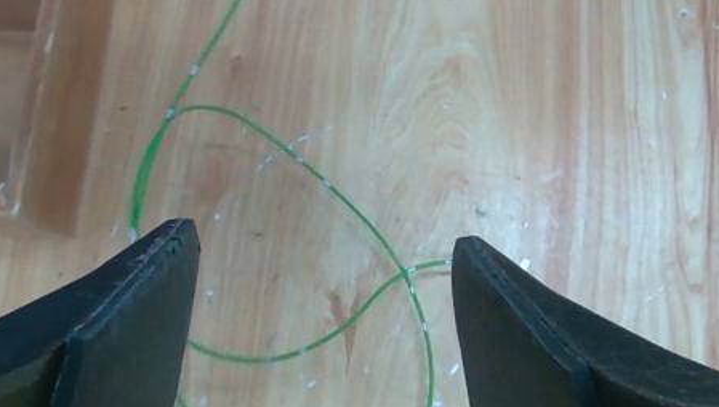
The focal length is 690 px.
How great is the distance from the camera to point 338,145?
0.278 m

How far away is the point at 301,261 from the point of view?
26.8 centimetres

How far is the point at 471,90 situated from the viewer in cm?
28.3

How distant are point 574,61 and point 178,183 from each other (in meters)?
0.169

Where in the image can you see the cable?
(327,186)

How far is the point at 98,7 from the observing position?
0.274 meters

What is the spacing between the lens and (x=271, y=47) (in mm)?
287

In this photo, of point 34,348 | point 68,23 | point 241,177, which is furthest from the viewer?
point 241,177

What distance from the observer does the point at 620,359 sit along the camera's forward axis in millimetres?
84

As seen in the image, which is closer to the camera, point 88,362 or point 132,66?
point 88,362

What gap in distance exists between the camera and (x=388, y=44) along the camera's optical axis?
0.943ft

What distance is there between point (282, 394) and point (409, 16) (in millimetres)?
160

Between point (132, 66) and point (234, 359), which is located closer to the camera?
point (234, 359)

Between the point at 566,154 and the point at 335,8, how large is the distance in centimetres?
11.3

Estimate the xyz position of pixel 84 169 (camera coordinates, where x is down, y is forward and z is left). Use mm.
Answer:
(-14, 274, 112)

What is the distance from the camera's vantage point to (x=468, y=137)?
0.279 m

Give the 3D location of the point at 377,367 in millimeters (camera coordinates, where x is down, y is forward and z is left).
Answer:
(60, 260, -6)

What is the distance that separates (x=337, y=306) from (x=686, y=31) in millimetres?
183
